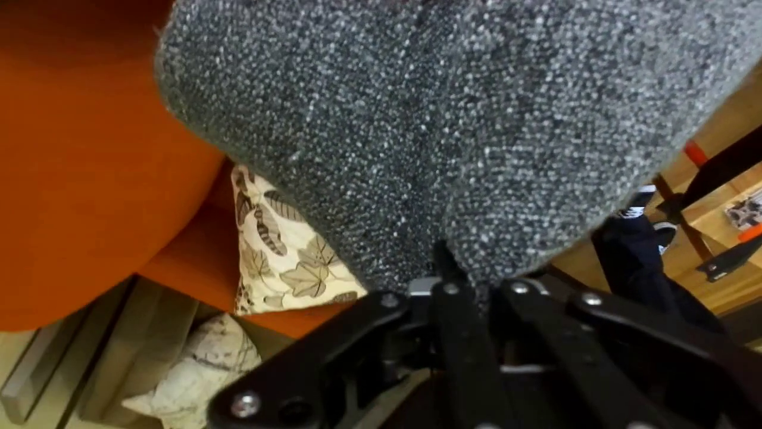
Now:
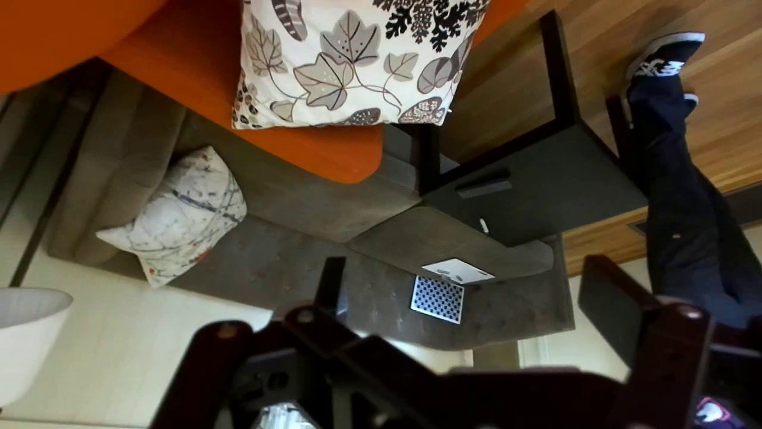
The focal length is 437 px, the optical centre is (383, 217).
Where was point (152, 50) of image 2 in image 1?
[171, 262]
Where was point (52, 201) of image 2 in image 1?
[88, 367]
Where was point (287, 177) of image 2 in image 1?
hidden
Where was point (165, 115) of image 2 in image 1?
[185, 299]
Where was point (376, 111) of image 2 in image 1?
[353, 293]
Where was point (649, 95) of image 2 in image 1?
[619, 235]
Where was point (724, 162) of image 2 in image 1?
[726, 279]
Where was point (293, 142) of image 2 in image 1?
[286, 320]
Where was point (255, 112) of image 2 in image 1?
[251, 304]
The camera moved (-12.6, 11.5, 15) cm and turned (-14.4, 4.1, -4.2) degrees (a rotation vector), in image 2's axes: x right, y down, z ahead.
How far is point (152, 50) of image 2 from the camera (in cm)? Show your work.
In image 1: (171, 262)
Lens distortion: small
Corrected for the turn = (171, 262) rotated by (14.4, -4.1, 4.2) degrees = (130, 133)
Disparity in y = 133 - 50 = 83 px
Pixels from centre = 133 - 217 = -84 px
Depth = (focal length * move down - pixels from centre * move ahead) / disparity = (437 * 11.5 - (-84) * 15) / 83 = (5025.5 - (-1260)) / 83 = 6285.5 / 83 = 75.7 cm
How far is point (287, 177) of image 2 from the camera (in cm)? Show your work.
In image 1: hidden, so can't triangulate
Depth ≈ 149.8 cm
